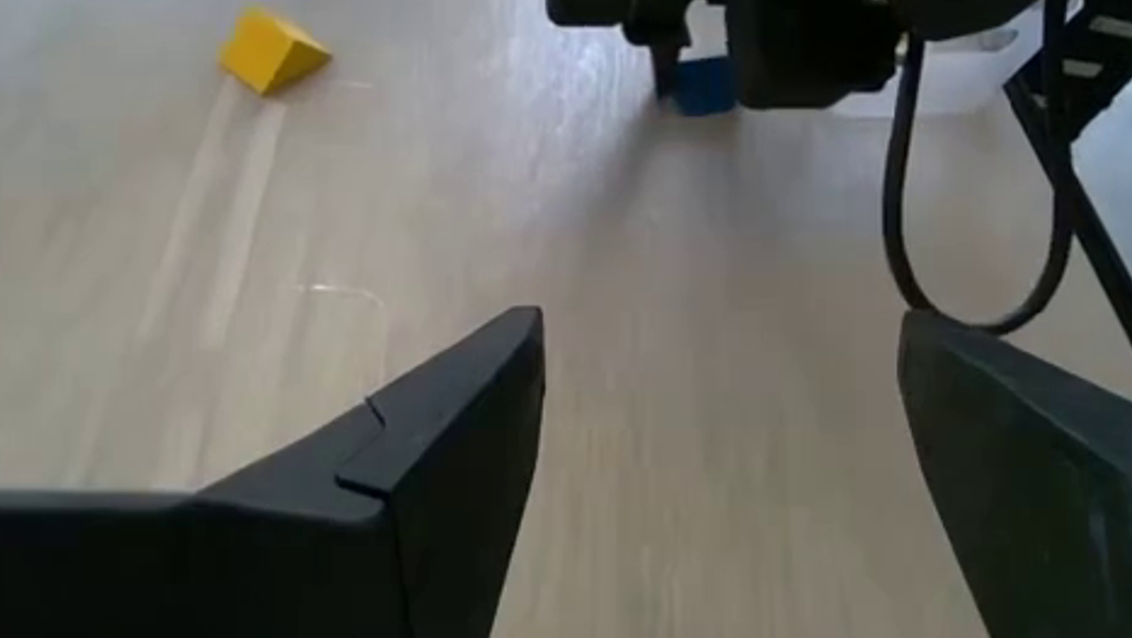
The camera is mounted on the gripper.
Input: If I poke the yellow block located at (270,57) on its right side, will it slide toward the centre of the photo?
Output: No
Input: Suppose I flip the picture like a mirror. Where does the yellow block located at (270,57) land relative to the blue block located at (706,81): left or right?
Output: Right
